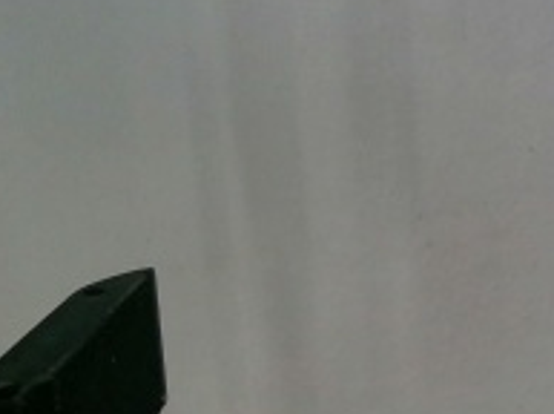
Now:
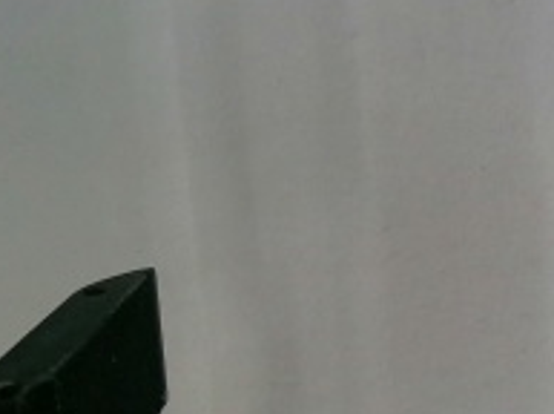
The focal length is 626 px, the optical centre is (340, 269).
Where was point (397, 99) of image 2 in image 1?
[434, 71]
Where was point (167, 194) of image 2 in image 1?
[178, 179]
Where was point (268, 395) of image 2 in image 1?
[289, 399]
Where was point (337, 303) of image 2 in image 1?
[365, 300]
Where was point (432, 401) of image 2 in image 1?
[469, 408]
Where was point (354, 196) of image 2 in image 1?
[385, 182]
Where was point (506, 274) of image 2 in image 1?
out of view
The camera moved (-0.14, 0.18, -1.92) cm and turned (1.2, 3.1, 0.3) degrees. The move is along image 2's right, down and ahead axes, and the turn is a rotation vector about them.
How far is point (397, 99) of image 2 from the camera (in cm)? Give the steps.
Match in image 1: (434, 71)
Lens distortion: small
Corrected for the turn = (434, 71) rotated by (-1.2, -3.1, -0.3) degrees = (398, 86)
Shift in y = 86 - 99 = -13 px
Pixels from centre = 86 - 269 = -183 px
Depth = (focal length * move down - pixels from centre * move ahead) / shift = (626 * 0.18 - (-183) * (-1.92)) / (-13) = (112.68 - 351.36) / (-13) = -238.68 / (-13) = 18.4 cm
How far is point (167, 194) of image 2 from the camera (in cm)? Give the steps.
Match in image 1: (178, 179)
Lens distortion: small
Corrected for the turn = (178, 179) rotated by (-1.2, -3.1, -0.3) degrees = (141, 192)
Shift in x = 141 - 167 = -26 px
Pixels from centre = 141 - 340 = -199 px
Depth = (focal length * move right - pixels from centre * move ahead) / shift = (626 * (-0.14) - (-199) * (-1.92)) / (-26) = (-87.64 - 382.08) / (-26) = -469.72 / (-26) = 18.1 cm
